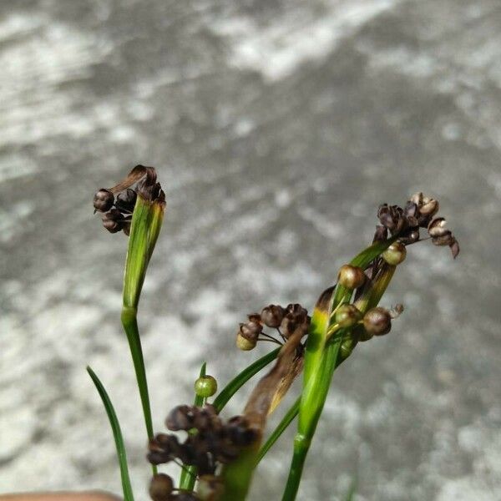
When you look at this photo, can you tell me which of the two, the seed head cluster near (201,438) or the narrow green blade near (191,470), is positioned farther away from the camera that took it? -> The narrow green blade.
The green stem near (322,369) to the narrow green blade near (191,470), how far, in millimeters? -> 35 mm.
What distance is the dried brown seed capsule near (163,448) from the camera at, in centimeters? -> 17.2 cm.
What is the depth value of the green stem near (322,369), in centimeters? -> 19.6 cm.
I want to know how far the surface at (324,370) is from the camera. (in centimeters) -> 19.6 cm.
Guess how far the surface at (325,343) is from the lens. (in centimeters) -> 19.8 cm.
